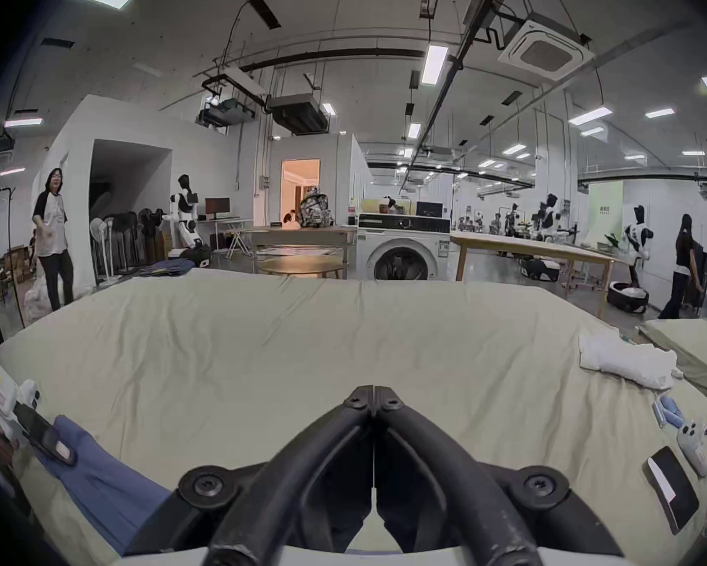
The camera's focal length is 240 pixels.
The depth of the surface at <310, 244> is 166.9 cm.
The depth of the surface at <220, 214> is 509.6 cm.
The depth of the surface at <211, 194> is 500.4 cm.
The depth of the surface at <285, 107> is 431.0 cm.
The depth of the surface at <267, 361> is 42.1 cm.
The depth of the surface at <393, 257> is 151.7 cm.
